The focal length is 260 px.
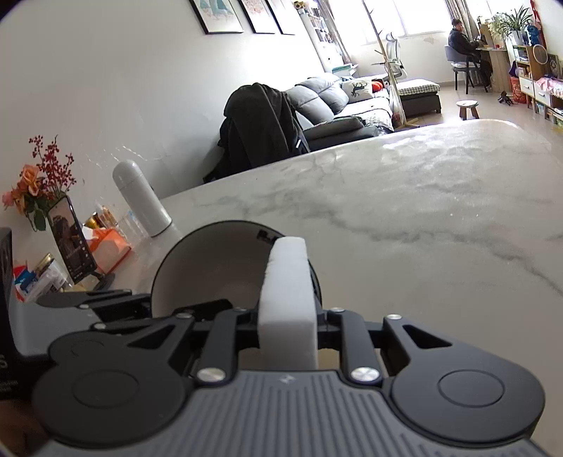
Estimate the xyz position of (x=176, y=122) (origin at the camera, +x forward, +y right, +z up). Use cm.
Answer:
(112.6, -56.0, 55.5)

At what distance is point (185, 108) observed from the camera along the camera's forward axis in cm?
117.4

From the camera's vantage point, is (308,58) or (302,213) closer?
(302,213)

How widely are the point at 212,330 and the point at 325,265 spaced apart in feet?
0.626

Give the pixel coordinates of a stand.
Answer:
(105,282)

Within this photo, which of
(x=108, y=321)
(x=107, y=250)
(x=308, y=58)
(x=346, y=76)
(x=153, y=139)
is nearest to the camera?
(x=108, y=321)

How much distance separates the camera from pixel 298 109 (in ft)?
6.257

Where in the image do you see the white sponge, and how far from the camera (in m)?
[287,281], 0.097 m

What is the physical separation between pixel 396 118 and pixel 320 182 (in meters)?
2.560

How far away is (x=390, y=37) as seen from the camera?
107.11 inches

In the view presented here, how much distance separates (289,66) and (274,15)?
27.01 inches

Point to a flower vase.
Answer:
(35, 190)

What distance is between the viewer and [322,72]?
10.934 feet

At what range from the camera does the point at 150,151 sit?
99.6 cm

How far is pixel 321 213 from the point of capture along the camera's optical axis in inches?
13.33

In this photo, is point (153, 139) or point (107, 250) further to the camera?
point (153, 139)

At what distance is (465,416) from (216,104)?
5.387ft

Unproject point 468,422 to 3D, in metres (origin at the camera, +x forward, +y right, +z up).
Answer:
(0.034, 0.037, -0.039)

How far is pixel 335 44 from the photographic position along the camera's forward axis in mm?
3583

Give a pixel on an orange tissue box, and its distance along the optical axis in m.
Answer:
[107, 248], 0.484 m

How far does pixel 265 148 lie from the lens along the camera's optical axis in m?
1.046
